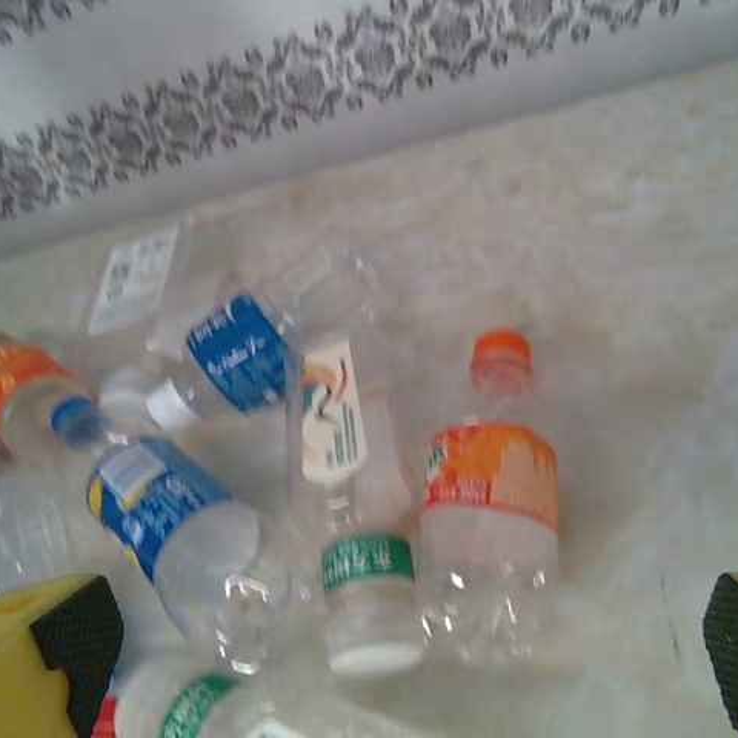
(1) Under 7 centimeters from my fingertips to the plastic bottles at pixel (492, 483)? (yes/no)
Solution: no
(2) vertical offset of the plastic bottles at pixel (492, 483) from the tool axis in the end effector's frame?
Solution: 7.2 centimeters down
